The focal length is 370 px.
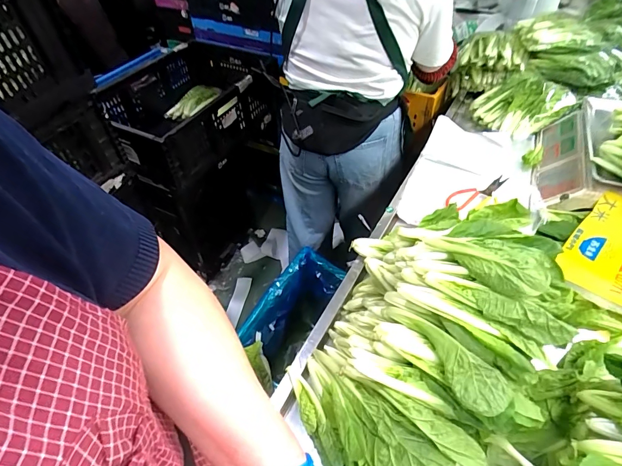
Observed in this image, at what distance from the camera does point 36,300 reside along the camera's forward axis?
0.571 ft

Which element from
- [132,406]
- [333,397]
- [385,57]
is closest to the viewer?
[132,406]

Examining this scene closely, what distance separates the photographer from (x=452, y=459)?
1.366ft

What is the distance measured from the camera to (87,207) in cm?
25.5

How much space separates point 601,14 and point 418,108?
68.2 centimetres

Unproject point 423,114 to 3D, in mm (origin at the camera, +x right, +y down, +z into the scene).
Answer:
(343, -363, 1146)

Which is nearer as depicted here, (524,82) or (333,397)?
(333,397)

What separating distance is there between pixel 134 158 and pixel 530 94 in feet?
3.56

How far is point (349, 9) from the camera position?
2.606ft

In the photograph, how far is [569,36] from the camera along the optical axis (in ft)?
3.10

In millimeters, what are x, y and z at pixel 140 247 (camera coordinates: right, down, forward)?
(-139, 12, 304)

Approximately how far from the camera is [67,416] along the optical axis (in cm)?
17.3

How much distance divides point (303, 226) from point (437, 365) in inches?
35.29

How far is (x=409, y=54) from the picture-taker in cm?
91.7

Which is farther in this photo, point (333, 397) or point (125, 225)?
point (333, 397)

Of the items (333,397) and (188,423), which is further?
(333,397)

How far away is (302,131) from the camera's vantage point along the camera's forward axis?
91.7cm

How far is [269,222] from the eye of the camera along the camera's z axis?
1.80 m

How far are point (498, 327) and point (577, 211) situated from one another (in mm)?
417

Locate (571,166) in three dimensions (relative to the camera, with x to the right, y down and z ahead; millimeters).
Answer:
(524, -134, 754)

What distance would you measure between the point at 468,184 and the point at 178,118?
1087 millimetres

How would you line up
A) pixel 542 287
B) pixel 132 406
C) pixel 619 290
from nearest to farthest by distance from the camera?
pixel 132 406, pixel 542 287, pixel 619 290

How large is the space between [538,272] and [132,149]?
1056 mm
